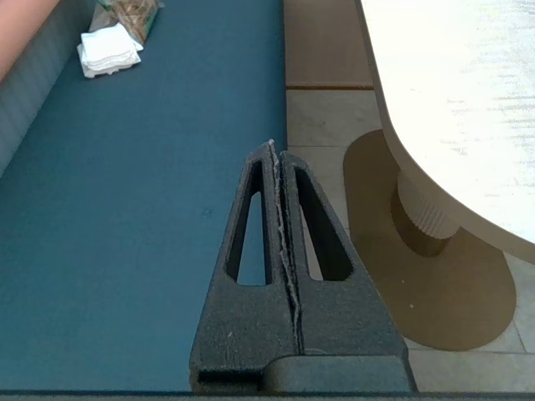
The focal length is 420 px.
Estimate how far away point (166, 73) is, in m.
1.029
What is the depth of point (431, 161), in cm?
34.6
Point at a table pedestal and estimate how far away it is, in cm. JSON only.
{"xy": [440, 272], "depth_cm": 115.6}
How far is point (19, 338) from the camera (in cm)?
60.7
